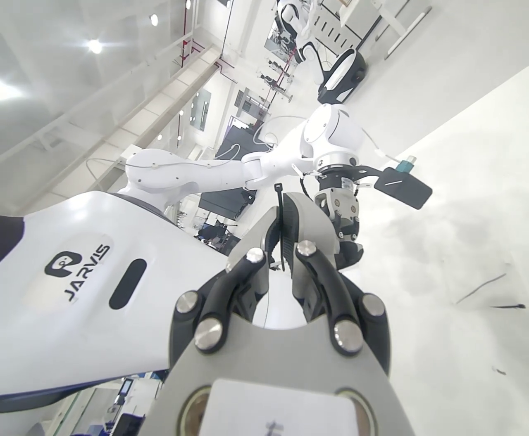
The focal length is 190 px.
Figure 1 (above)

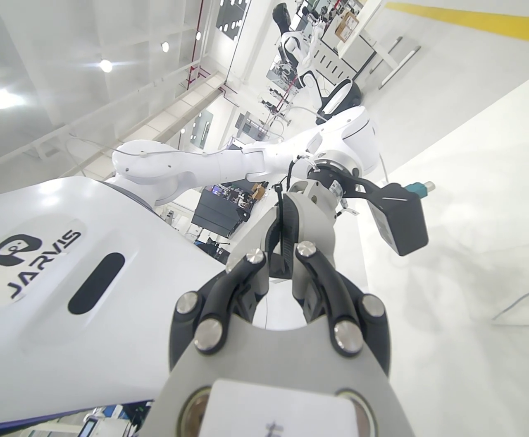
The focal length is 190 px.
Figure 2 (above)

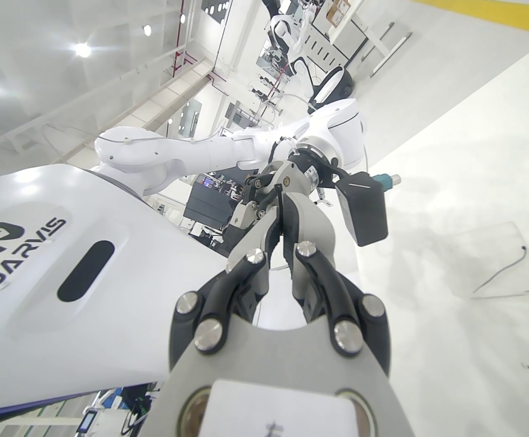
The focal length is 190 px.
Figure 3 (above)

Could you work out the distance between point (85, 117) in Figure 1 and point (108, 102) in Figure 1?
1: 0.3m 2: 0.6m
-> 2: 0.6m
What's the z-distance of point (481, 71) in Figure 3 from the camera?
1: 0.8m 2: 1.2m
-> 2: 1.2m
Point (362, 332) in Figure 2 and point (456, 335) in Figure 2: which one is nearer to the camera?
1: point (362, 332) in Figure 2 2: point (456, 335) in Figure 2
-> 1: point (362, 332) in Figure 2
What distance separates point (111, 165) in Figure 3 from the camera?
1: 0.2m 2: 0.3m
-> 2: 0.3m
